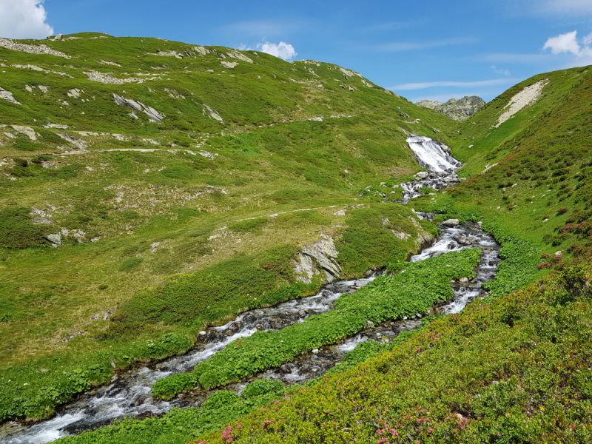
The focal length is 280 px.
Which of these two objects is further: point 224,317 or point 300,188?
point 300,188

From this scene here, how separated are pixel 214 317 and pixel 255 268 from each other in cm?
703

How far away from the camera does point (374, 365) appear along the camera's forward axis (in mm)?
13492

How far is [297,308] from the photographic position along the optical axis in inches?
1051

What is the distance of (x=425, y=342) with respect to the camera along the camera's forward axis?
14656mm

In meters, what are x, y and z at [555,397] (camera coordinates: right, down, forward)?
(7.60, 5.15, 8.23)

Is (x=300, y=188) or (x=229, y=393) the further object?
(x=300, y=188)

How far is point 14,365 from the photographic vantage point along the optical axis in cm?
1833

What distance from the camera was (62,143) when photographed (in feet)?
176

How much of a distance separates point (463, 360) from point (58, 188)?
5412 centimetres

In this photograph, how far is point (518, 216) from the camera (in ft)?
130

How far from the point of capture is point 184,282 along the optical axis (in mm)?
28141

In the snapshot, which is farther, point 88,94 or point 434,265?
point 88,94

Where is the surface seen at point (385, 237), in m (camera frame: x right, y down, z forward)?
(12.16, 2.07, 38.31)

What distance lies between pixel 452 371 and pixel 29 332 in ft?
92.4

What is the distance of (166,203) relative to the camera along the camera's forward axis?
47.6 meters

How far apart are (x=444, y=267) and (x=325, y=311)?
13692mm

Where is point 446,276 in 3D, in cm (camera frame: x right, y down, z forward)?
(1469, 531, 2741)

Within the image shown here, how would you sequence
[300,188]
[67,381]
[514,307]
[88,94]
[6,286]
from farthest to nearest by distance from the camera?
[88,94], [300,188], [6,286], [67,381], [514,307]

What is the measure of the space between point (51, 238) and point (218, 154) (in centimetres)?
4068

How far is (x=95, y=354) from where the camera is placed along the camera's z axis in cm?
2017

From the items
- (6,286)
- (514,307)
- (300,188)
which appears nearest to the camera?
(514,307)

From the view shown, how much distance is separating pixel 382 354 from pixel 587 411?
8108mm
